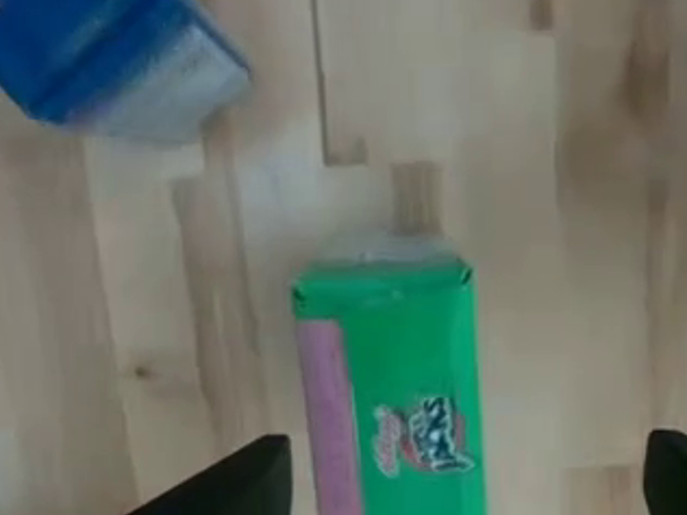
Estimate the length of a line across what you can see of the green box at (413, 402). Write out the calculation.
Physical span ≈ 3.9 cm
Edge pixels: (309, 415), (480, 395)
Span in pixels = √((480 − 309)² + (415 − 395)²) = 172 px
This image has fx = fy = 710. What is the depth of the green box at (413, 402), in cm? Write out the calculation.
Distance = focal length × physical span / span in pixels = 710 × 3.9 / 172 = 16.1 cm
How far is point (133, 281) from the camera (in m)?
0.27
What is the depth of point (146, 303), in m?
0.27
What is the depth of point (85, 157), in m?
0.26
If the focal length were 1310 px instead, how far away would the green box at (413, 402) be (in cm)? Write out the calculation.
Distance = focal length × physical span / span in pixels = 1310 × 3.9 / 172 = 29.7 cm
